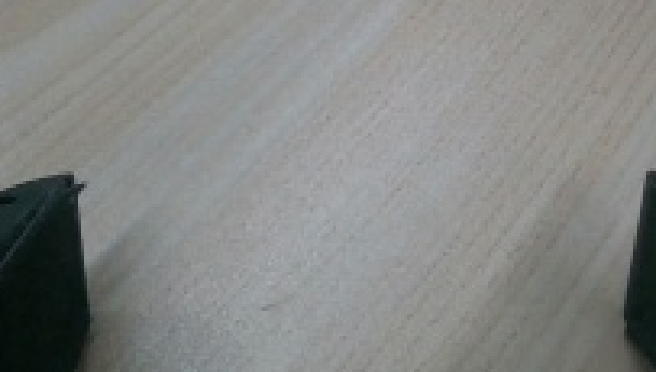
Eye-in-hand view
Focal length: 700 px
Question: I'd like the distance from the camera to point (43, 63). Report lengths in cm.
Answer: 12.2 cm.

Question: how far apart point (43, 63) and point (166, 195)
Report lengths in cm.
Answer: 3.6 cm.

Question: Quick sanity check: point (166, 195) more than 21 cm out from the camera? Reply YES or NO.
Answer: NO.

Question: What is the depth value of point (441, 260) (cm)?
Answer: 10.8 cm.

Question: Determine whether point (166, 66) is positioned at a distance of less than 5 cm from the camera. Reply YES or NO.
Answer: NO.

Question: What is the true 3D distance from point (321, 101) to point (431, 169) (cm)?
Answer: 2.2 cm.

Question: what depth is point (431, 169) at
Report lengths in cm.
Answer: 11.6 cm.

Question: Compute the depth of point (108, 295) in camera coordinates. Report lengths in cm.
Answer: 10.3 cm.

